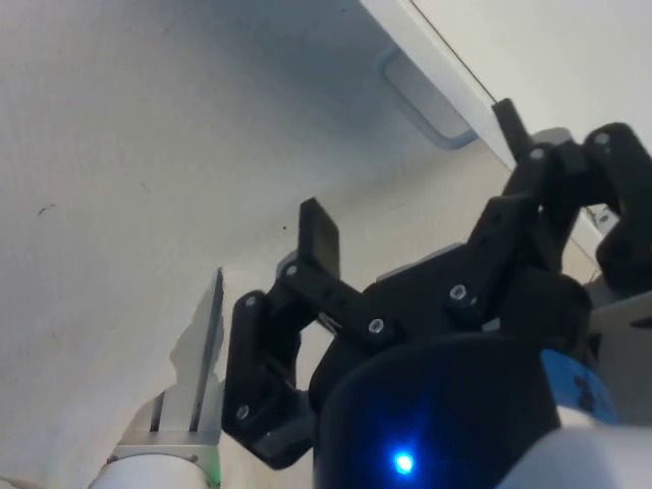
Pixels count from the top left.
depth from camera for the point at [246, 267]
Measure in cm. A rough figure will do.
58 centimetres.
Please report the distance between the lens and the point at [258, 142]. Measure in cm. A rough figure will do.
52 centimetres.
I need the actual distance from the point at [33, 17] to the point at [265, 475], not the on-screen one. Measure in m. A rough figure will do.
0.50 metres.
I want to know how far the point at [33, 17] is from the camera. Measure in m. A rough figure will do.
0.44 metres.
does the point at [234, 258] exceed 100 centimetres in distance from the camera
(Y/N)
N.
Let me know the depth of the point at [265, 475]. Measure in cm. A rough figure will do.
70 centimetres.
